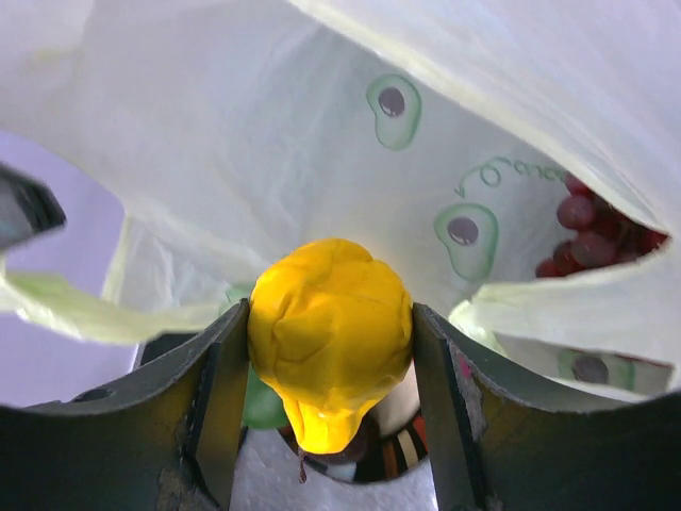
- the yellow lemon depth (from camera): 0.125 meters
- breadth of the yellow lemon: 0.055 meters
